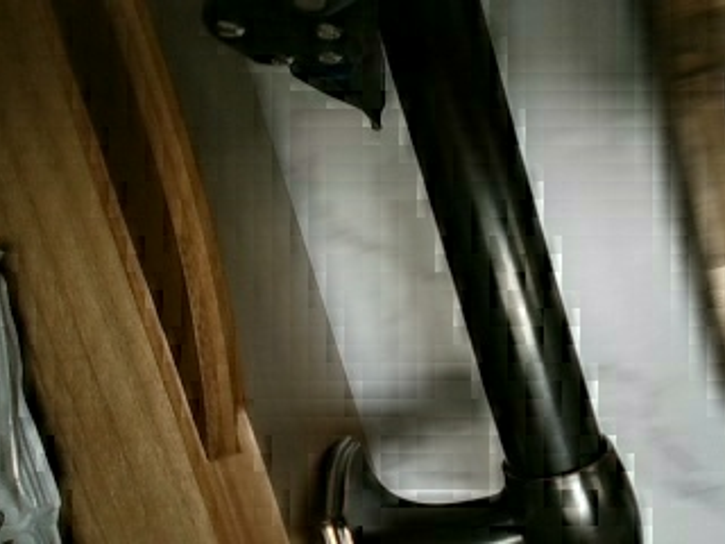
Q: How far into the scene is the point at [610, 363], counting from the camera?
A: 224 millimeters
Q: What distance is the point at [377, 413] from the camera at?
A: 234 millimeters
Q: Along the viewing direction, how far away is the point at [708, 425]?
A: 223 millimeters
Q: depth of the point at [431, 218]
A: 224 millimeters
